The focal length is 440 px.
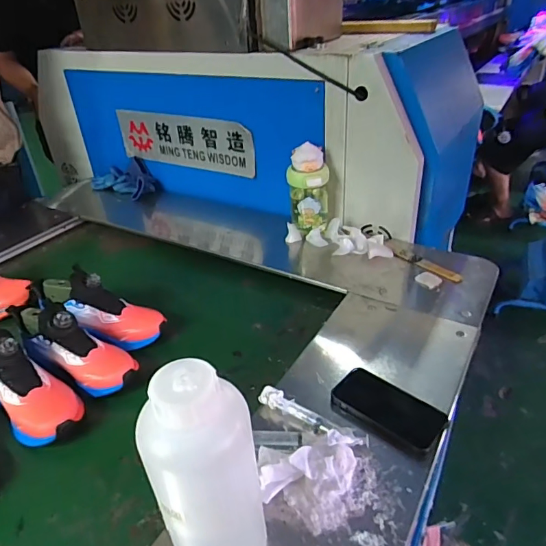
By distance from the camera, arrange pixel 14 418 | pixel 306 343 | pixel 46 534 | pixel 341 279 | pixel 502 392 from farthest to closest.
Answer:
pixel 502 392
pixel 341 279
pixel 306 343
pixel 14 418
pixel 46 534

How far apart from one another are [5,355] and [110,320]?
0.184 metres

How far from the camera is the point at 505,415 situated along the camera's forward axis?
1.489m

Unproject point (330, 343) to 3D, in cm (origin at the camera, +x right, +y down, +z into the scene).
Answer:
(9.7, 11.8, 74.5)

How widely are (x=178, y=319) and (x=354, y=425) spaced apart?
17.97 inches

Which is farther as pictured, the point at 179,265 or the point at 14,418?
the point at 179,265

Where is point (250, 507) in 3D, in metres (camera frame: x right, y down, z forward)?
(-0.021, 0.217, 0.412)

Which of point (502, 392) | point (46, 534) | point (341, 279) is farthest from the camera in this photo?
point (502, 392)

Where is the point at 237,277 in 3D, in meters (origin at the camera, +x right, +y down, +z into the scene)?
(-0.083, 0.010, 1.039)

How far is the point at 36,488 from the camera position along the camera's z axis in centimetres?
57.9

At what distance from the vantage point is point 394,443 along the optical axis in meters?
0.569

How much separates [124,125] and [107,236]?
337mm

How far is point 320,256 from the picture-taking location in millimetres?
1033

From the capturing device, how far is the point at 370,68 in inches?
33.51

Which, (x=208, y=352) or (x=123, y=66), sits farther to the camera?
(x=123, y=66)

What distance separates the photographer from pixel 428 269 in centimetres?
89.3

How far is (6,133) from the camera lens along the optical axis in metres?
1.126

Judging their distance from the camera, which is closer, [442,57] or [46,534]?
[46,534]

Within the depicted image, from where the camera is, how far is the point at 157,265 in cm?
109.7

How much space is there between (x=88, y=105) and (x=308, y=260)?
84.7 centimetres

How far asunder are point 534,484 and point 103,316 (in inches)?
49.50

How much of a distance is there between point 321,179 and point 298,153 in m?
0.073

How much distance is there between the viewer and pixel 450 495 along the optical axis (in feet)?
4.040
